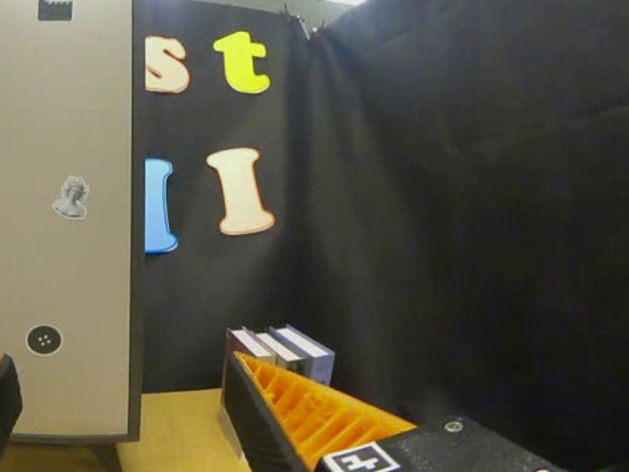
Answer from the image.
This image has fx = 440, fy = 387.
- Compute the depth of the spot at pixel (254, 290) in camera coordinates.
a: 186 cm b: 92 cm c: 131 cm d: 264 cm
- c
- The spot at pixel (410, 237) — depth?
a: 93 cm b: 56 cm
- a
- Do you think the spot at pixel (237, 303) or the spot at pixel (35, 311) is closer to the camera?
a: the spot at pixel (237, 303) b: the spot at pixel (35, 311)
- b
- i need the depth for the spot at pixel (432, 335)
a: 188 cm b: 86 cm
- b
